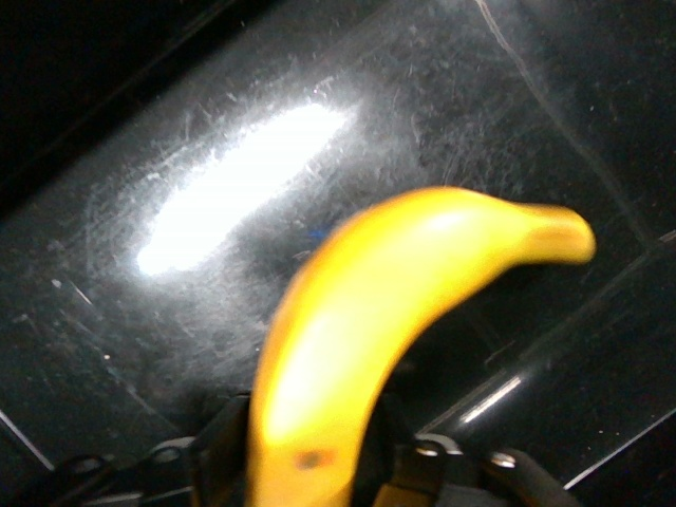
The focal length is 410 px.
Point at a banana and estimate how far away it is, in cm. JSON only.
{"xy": [370, 329], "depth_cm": 10.8}
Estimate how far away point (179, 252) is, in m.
0.145
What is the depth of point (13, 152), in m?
0.135
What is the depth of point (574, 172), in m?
0.147
